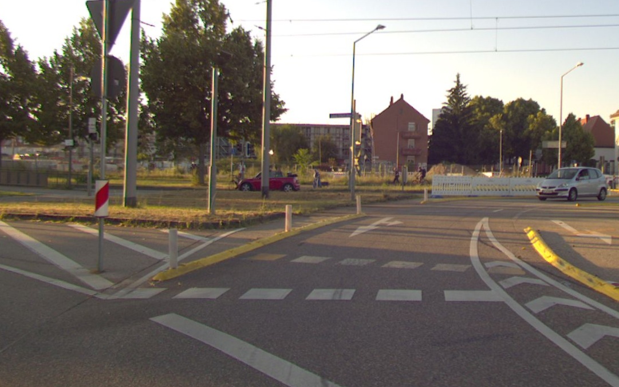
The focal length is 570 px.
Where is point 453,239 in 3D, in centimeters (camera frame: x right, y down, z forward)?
(289, 89, 1120)

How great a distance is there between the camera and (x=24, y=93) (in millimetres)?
49603

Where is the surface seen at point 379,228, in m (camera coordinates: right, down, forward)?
(1.66, 0.79, 13.37)

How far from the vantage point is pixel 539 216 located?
54.2 feet

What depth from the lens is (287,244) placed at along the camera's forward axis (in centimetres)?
1061

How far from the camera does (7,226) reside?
48.9 ft

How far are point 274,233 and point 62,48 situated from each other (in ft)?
131

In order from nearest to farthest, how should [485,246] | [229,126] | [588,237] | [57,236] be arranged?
1. [485,246]
2. [588,237]
3. [57,236]
4. [229,126]

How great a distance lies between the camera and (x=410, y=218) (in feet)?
54.1

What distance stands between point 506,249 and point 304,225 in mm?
5767

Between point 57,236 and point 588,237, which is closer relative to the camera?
point 588,237

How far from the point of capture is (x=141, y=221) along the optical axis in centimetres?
1393

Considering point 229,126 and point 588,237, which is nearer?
point 588,237

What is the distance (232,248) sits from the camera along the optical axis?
34.0 feet

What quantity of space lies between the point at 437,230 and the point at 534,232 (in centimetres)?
223

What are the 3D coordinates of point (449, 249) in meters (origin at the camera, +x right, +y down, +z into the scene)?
(2.43, 0.94, 9.71)

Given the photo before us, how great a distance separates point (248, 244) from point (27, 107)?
4911 cm

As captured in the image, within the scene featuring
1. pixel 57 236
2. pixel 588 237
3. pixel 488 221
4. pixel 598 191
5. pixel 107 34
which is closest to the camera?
pixel 107 34

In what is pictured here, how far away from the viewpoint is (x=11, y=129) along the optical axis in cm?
4823

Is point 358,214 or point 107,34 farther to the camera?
point 358,214

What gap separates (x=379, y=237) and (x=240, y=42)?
1320 inches

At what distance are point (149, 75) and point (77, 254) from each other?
32.5 metres

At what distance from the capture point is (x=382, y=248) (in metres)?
9.83
